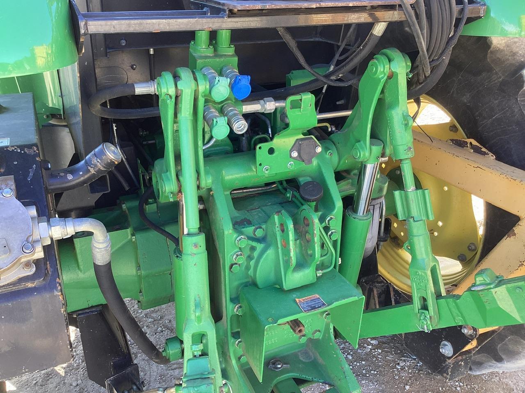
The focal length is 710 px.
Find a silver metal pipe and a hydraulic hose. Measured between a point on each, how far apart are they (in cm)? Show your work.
Silver metal pipe: pixel (365, 187), depth ≈ 189.1 cm
Hydraulic hose: pixel (106, 278), depth ≈ 172.1 cm
Gap across the image ≈ 68.5 cm
Depth gap = 189.1 − 172.1 = 17.0 cm
Straight-line distance = √(gap across the image² + depth gap²) = √(68.5² + 17.0²) = 70.6 cm
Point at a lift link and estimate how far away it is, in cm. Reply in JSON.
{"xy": [412, 196], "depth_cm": 178.1}
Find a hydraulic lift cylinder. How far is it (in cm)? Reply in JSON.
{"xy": [359, 217], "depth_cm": 191.3}
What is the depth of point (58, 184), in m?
1.617
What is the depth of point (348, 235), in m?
1.938
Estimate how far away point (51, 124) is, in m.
2.050
